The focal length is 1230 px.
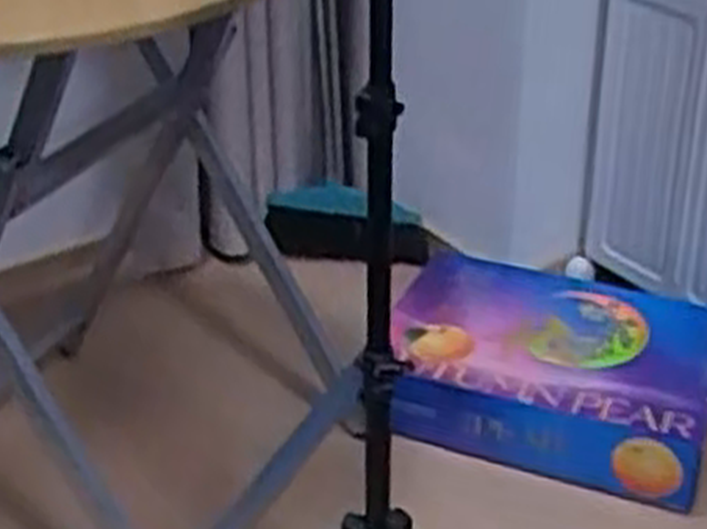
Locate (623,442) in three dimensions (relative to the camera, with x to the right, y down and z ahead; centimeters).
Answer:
(34.6, 22.8, 161.9)

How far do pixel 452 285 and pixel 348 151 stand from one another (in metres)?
0.45

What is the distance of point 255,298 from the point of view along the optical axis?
7.200ft

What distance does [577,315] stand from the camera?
1.84 m

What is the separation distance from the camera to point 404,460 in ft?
5.61

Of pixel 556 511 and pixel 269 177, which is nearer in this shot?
pixel 556 511

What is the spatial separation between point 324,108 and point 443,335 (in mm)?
550

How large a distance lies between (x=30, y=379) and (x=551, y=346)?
0.78m

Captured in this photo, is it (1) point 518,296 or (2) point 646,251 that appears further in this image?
(2) point 646,251

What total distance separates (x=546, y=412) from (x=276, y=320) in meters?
0.64

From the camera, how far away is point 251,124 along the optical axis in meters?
2.24

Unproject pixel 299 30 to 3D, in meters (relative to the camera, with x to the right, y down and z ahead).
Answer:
(-0.089, -0.384, 2.022)

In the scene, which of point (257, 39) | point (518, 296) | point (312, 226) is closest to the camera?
point (518, 296)

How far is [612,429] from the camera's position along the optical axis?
163.0cm

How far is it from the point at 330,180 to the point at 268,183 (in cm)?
12.0

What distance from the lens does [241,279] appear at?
2.23 meters

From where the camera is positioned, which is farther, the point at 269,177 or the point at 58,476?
the point at 269,177

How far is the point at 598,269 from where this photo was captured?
209.6 cm

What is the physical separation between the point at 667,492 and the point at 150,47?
0.90m

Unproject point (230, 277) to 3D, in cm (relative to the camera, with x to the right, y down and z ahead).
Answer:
(-22.4, 2.4, 223.7)

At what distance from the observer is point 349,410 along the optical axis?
176.2cm

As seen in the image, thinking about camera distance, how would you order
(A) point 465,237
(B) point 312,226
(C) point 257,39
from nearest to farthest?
(C) point 257,39, (B) point 312,226, (A) point 465,237

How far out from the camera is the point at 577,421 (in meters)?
1.65
